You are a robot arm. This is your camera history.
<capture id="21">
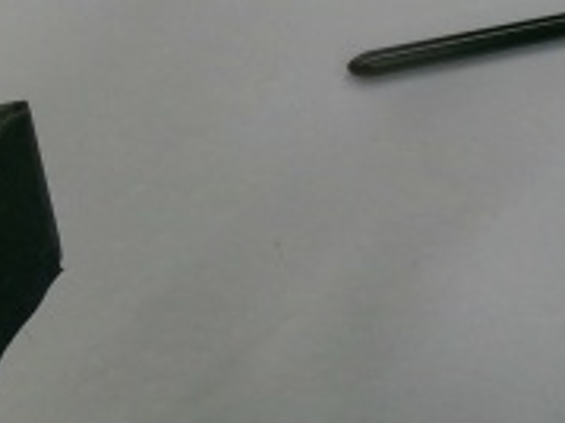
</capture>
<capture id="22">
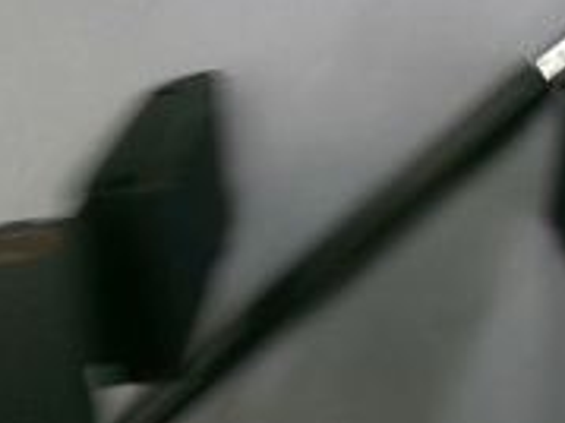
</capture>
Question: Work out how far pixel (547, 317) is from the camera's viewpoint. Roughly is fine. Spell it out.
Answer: four inches

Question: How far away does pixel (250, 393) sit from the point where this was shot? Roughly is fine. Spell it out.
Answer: four inches

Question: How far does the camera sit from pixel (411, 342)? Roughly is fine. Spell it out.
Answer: four inches

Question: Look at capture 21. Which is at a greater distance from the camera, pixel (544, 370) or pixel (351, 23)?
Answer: pixel (351, 23)

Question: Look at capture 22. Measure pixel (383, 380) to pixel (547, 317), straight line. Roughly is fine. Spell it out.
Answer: one inch

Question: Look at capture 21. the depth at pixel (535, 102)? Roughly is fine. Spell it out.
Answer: seven inches

